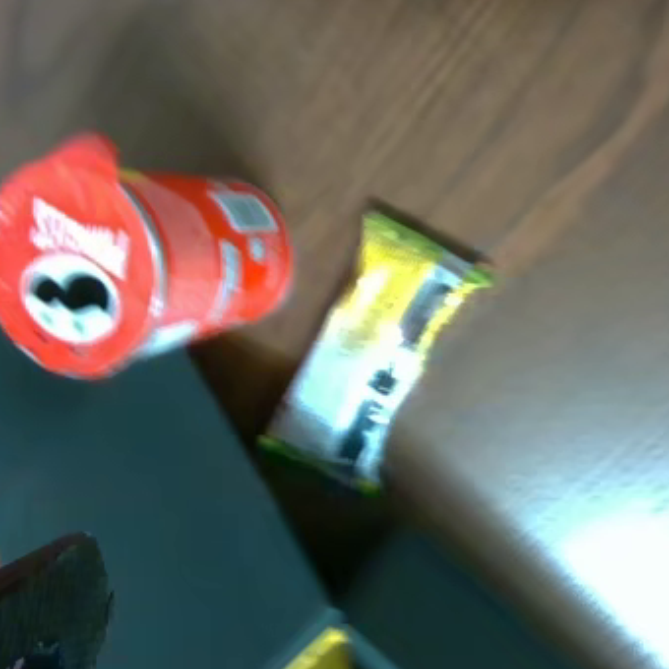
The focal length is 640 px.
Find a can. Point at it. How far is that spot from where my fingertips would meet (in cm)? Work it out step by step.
Where the fingertips would meet: at (403, 579), depth ≈ 9.5 cm
Can: at (138, 260), depth ≈ 20.0 cm
Forward = object depth - fingertip depth = 20.0 - 9.5 = 10.5 cm
Right of the fingertips ≈ -8.4 cm
Down from the fingertips ≈ -6.1 cm
Total distance = √(forward² + right² + down²) = √(10.5² + (-8.4)² + (-6.1)²) = 14.8 cm
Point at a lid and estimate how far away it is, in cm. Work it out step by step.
Pixel: (67, 250)
Edges: (25, 166), (113, 368)
Size in the image = √((113 - 25)² + (368 - 166)²) = 220 px
Physical size ≈ 7.0 cm
Depth = focal length × physical size / size in the image = 640 × 7.0 / 220 = 20.4 cm
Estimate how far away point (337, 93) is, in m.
0.27
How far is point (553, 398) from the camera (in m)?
0.27
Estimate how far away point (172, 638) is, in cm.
27.2
